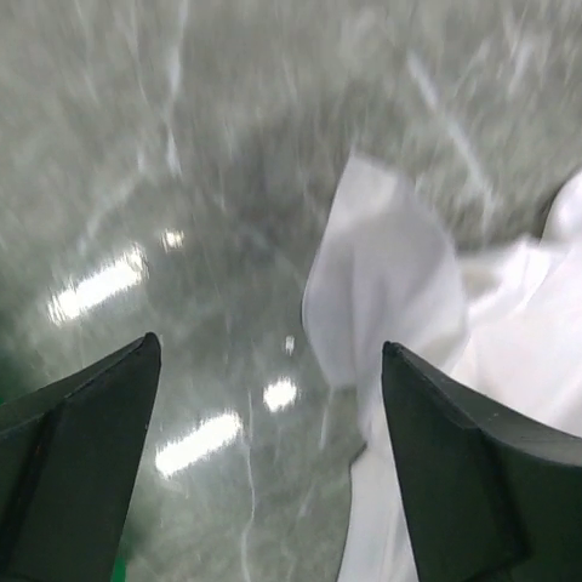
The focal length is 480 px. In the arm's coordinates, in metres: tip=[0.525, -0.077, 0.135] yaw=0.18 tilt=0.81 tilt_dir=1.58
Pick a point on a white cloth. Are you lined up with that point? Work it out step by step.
White cloth: pixel (558, 326)
Spot straight below the gripper: (242, 308)
Offset right in the image ~ 0.200 m
Offset up in the image ~ -0.015 m
Image right, in the arm's axes = (cos(yaw), sin(yaw)) = (cos(0.18), sin(0.18)) = (0.984, 0.179)
Image up, in the arm's axes = (-sin(yaw), cos(yaw)) = (-0.179, 0.984)
Move = offset right * image right + offset up * image up = 0.200 * (0.984, 0.179) + (-0.015) * (-0.179, 0.984) = (0.199, 0.021) m
Target = tip + move = (0.525, -0.077) + (0.199, 0.021) = (0.724, -0.056) m
Length of the move = sqrt(0.199**2 + 0.021**2) = 0.200 m
Lined up (within 0.02 m)? 0.200 >= 0.02, so no
